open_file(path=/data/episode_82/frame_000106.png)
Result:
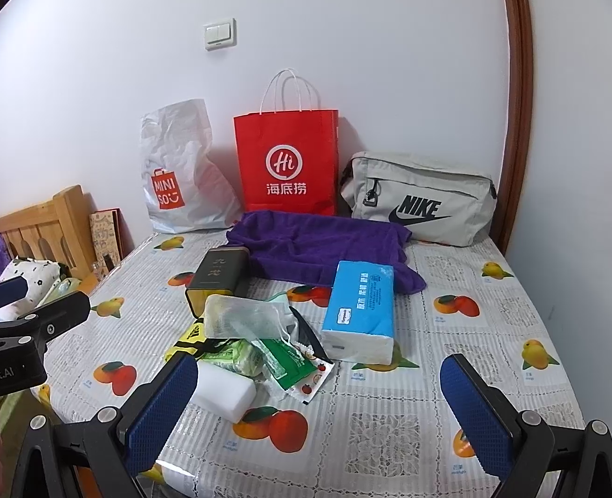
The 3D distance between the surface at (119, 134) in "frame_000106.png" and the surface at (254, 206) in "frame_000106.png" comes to 57.9 cm.
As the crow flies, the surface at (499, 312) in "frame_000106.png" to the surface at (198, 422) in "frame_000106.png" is 48.7 cm.
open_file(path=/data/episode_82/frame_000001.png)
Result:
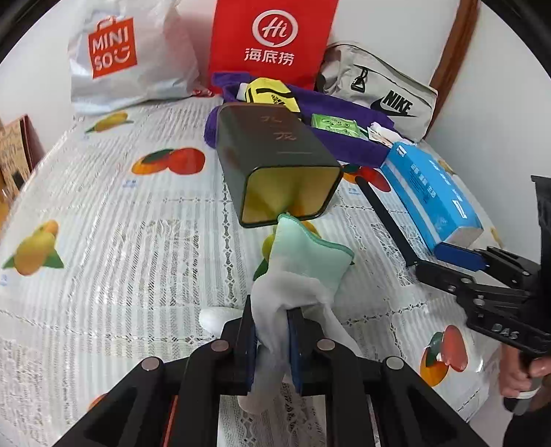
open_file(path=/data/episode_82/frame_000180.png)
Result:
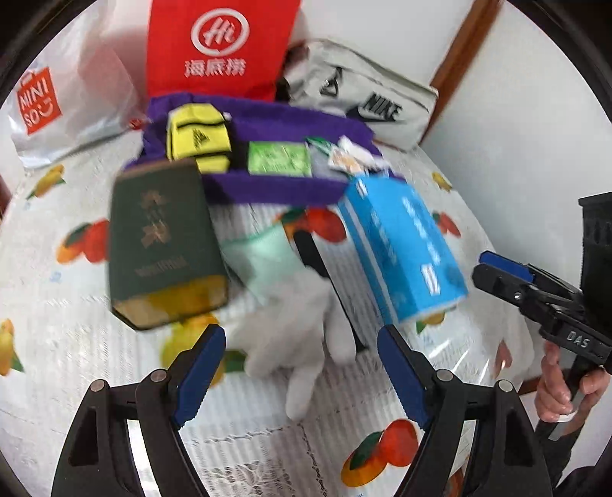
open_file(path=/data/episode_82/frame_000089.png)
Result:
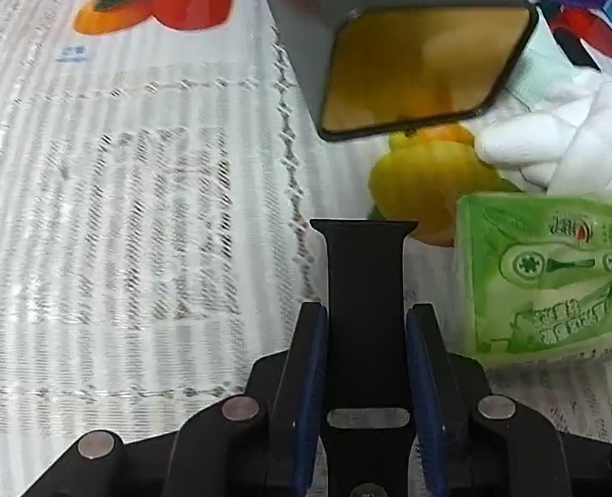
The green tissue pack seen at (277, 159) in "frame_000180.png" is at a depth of 24.5 cm.
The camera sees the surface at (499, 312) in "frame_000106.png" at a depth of 40.2 cm.
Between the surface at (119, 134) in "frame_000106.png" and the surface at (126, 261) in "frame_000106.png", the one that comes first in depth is the surface at (126, 261) in "frame_000106.png".
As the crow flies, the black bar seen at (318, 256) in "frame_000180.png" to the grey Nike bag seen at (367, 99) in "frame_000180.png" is 33.5 cm.
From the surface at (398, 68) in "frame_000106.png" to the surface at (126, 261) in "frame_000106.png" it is 82.9 cm.
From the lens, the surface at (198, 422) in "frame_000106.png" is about 27.3 cm away.
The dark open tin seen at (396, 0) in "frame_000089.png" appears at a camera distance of 12.7 cm.
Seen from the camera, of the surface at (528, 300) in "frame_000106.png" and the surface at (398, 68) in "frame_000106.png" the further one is the surface at (398, 68) in "frame_000106.png".
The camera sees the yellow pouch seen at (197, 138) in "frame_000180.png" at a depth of 20.9 cm.
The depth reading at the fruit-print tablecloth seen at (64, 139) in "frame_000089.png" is 16.8 cm.
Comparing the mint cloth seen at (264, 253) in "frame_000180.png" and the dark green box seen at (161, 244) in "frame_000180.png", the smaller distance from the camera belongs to the dark green box.
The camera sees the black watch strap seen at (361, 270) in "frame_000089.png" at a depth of 13.2 cm.
